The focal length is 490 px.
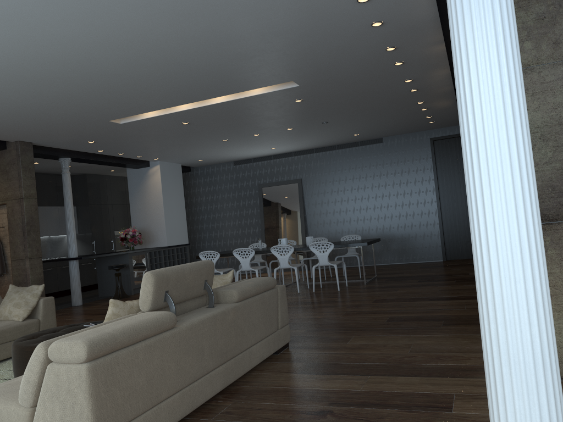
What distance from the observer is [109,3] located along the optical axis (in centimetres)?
378

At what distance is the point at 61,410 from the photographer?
2361 mm

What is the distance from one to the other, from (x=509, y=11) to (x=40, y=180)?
1224cm

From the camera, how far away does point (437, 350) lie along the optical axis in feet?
13.2

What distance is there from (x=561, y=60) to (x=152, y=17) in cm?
310

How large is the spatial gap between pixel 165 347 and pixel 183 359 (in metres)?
0.21

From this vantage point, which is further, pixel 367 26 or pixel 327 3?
pixel 367 26

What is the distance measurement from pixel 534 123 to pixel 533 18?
0.67 metres

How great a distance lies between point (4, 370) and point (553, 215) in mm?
4968

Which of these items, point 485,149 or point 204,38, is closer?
point 485,149

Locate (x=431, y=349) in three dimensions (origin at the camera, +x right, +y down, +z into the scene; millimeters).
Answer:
(1252, 1156, 4059)

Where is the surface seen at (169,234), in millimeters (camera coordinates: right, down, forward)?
(-2715, 564, 11772)

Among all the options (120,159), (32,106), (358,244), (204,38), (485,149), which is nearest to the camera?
(485,149)

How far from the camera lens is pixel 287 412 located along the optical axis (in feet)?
9.84

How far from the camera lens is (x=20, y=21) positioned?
12.9 ft

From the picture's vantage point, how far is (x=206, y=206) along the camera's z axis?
13.3 m

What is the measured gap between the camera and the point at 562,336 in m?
3.07

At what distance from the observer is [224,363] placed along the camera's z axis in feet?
11.4

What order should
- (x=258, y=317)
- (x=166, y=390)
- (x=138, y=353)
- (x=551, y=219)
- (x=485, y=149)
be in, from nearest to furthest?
(x=485, y=149) < (x=138, y=353) < (x=166, y=390) < (x=551, y=219) < (x=258, y=317)

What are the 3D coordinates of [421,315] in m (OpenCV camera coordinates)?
(1.58, 1.17, 5.47)

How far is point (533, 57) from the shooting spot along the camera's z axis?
3.12 metres

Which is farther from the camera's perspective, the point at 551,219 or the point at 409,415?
the point at 551,219

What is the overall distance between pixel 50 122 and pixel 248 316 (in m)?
5.00
